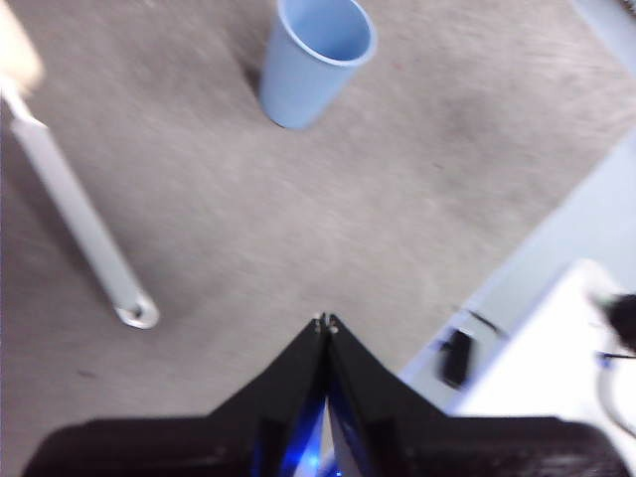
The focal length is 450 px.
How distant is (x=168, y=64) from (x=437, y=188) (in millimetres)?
298

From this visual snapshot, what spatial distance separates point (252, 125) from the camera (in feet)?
1.42

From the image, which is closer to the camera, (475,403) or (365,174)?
(475,403)

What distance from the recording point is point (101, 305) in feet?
1.05

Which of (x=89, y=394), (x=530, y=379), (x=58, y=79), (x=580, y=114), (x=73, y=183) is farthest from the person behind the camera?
(x=580, y=114)

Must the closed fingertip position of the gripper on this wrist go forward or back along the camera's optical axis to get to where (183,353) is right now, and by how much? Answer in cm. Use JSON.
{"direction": "forward", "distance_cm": 19.8}

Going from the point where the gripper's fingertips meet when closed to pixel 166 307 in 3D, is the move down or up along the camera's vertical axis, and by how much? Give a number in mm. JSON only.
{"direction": "down", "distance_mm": 24}

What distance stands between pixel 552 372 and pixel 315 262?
10.41 inches

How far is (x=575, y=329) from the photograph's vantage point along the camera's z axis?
1.598 ft

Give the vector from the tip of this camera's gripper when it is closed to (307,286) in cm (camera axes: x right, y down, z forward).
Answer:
(-1.5, 1.4, 25.6)

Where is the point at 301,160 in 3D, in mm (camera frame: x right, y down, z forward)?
(-23, -77, 437)

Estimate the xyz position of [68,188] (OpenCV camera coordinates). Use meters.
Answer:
(-0.185, -0.037, 0.326)

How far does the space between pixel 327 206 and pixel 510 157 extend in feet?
0.89

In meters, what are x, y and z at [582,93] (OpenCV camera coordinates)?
(0.387, -0.219, 0.683)

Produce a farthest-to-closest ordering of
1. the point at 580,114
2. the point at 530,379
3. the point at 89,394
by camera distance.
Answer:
the point at 580,114 → the point at 530,379 → the point at 89,394

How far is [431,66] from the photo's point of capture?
1.873 ft

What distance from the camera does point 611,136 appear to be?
0.67m

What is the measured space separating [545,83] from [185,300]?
58.8 centimetres

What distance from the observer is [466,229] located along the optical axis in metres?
0.48

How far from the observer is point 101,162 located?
0.36 meters

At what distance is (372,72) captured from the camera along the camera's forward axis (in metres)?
0.53

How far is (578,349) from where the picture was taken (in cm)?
47.7

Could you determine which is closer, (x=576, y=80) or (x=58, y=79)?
(x=58, y=79)

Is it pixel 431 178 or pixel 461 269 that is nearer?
pixel 461 269

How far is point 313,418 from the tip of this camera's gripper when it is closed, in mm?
31

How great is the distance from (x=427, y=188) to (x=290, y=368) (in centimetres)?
41.6

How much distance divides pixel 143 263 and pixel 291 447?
296 millimetres
